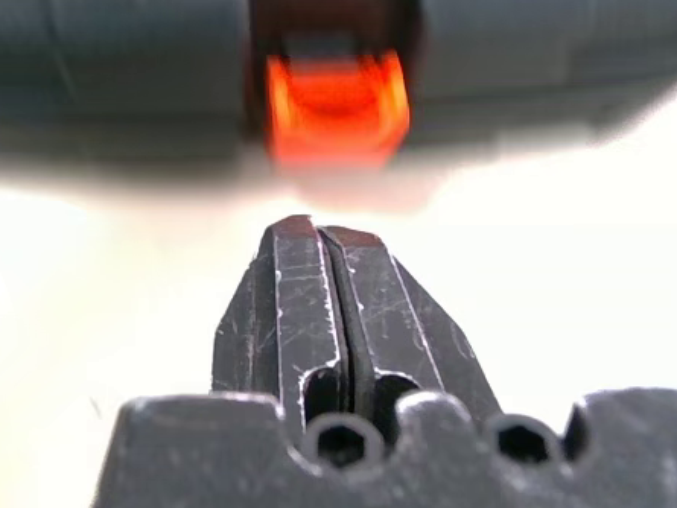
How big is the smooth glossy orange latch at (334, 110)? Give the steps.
True size ≈ 3.2 cm
Edge pixels: (269, 113), (408, 108)
Apparent size = √((408 - 269)² + (113 - 108)²) = 139 px
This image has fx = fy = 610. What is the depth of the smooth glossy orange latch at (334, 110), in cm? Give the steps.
Distance = focal length × true size / apparent size = 610 × 3.2 / 139 = 14.0 cm
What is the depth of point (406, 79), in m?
0.145
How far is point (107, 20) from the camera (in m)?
0.129
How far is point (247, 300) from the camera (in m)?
0.075
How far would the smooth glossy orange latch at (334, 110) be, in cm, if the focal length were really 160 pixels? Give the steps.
Distance = focal length × true size / apparent size = 160 × 3.2 / 139 = 3.7 cm
